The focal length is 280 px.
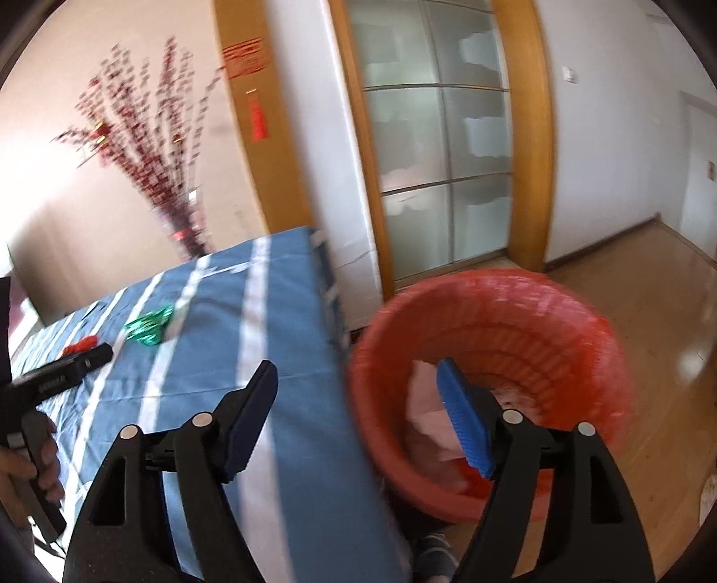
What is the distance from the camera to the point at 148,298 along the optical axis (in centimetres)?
41.7

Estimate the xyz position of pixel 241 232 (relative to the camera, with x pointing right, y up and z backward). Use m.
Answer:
(-0.406, 0.205, -0.890)

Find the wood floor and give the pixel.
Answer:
(650, 313)

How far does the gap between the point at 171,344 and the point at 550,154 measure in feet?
5.127

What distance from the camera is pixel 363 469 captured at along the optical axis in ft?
0.514

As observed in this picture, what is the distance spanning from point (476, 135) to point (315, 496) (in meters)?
1.541

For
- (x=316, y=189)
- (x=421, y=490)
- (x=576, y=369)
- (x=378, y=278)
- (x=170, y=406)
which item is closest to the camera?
(x=421, y=490)

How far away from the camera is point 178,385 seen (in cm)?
23.6

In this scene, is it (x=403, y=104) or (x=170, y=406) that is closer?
(x=170, y=406)

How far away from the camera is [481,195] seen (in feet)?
4.509

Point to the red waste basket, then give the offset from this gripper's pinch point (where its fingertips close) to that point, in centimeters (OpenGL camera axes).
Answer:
(489, 322), offset (17.4, -0.5, -21.0)

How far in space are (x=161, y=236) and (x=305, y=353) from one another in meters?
0.896

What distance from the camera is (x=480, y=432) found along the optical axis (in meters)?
0.070

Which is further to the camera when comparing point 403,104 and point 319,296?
point 403,104

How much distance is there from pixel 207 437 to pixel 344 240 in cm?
97.6

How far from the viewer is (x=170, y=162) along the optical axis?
44.7 centimetres

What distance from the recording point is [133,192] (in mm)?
683

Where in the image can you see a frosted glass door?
(439, 134)

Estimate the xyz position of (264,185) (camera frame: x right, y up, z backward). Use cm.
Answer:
(-30.0, 34.1, -81.0)

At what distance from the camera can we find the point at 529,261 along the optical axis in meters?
1.422
